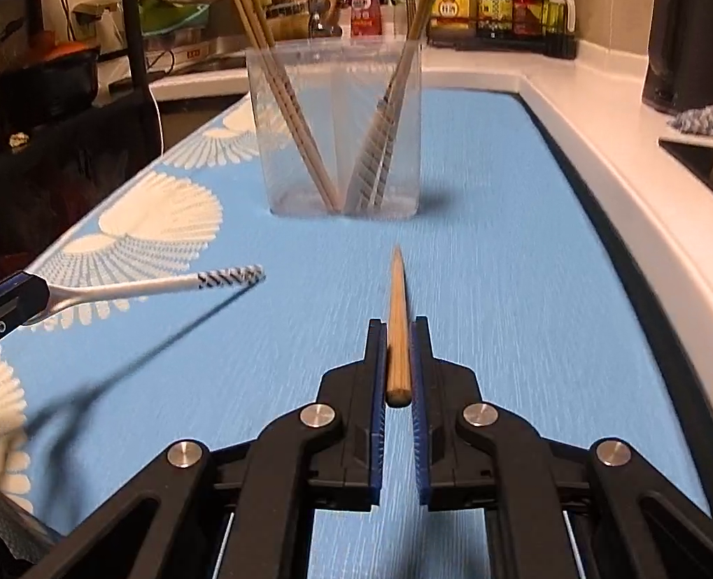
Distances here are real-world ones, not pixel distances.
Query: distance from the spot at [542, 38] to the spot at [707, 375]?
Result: 45.7 inches.
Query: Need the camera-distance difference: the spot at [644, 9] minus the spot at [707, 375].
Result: 17.7 inches.
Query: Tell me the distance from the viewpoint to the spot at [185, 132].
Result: 35.2 inches.
